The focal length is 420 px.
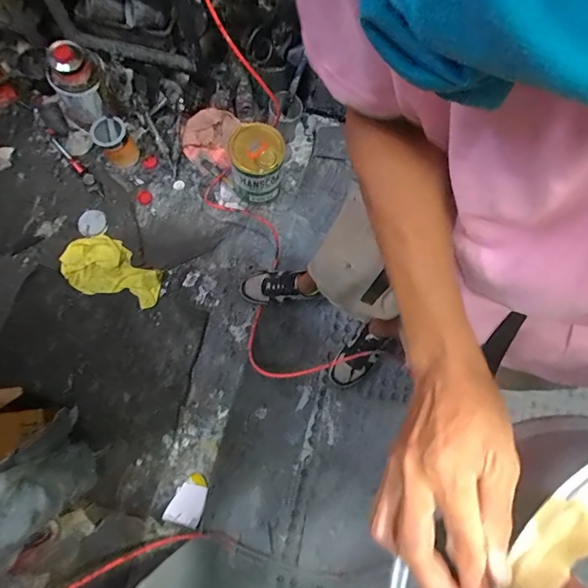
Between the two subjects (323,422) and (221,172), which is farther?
(221,172)

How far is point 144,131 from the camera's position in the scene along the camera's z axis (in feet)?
4.713

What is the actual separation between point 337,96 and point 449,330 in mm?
206

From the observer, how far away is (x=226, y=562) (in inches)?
43.21

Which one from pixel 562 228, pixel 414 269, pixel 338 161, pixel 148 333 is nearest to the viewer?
pixel 562 228

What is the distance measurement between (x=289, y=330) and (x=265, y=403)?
228 mm

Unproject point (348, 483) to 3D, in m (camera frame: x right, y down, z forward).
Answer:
(0.149, 0.522, 1.153)

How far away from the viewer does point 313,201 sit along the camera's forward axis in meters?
1.391

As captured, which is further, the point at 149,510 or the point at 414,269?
the point at 149,510

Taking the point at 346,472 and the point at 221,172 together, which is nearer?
the point at 346,472

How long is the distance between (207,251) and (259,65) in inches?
23.09

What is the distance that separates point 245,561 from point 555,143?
1.227 m

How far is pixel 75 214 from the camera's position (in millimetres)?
1358

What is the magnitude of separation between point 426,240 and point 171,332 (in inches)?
42.19

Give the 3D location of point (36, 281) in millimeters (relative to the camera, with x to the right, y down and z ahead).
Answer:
(-785, -39, 1275)

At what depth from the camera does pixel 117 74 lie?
134.8 centimetres

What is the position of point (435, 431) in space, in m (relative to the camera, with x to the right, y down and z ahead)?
(0.092, 0.090, 0.273)

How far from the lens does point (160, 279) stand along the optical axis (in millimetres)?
1320

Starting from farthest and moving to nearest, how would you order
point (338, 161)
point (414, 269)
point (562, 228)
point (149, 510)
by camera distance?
1. point (338, 161)
2. point (149, 510)
3. point (414, 269)
4. point (562, 228)

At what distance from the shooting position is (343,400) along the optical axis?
1.237 metres

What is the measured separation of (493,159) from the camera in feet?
0.870

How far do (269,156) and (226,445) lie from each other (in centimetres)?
83.6

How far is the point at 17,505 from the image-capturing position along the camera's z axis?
0.816 m
